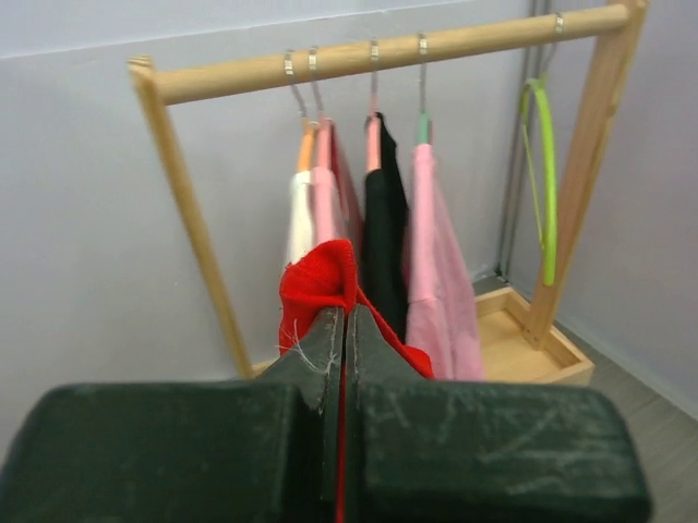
- Can you tell me whether point (38, 26) or point (621, 350) is closer to the camera? Return JSON.
- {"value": "point (38, 26)"}
- Say whether point (471, 221) is located less than 400 mm from the camera that shot this. Return JSON.
- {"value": false}
- What's the camera depth reading for point (375, 338)? I need it in millimeters. Return JSON.
- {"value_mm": 107}
- Point (677, 234) closer than point (177, 96)? Return JSON.
- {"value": false}
- Please compute the straight-line distance between point (471, 221) and point (677, 234). I need it in millimeters. Return JSON.
- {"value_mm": 375}
- Find the distance between point (206, 78) and the camera. I need it in millimeters. Return JSON.
- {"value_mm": 369}
